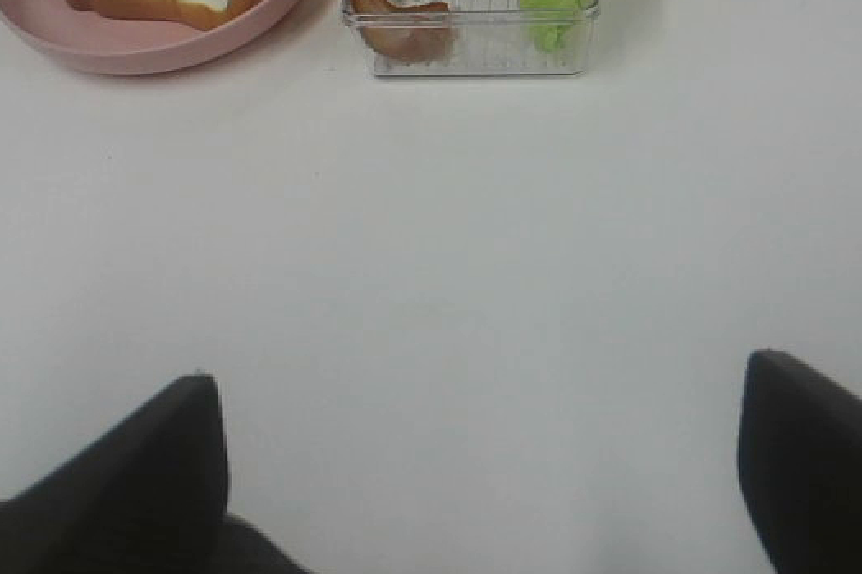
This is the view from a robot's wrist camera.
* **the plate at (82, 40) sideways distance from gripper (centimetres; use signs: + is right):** -21.4
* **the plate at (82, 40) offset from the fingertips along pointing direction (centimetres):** 38.3
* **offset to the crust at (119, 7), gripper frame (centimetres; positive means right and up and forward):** [-19.4, 1.0, 39.0]
